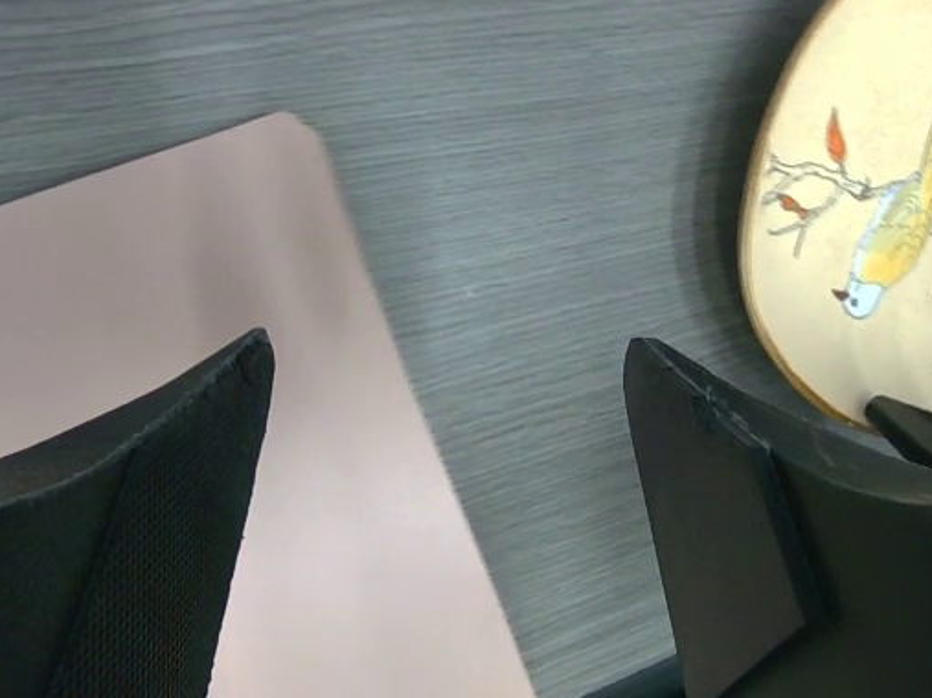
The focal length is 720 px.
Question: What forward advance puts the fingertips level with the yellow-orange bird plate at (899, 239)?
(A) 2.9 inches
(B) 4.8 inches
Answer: (B) 4.8 inches

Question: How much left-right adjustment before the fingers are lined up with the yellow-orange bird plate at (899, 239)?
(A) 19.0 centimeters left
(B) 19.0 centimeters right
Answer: (B) 19.0 centimeters right

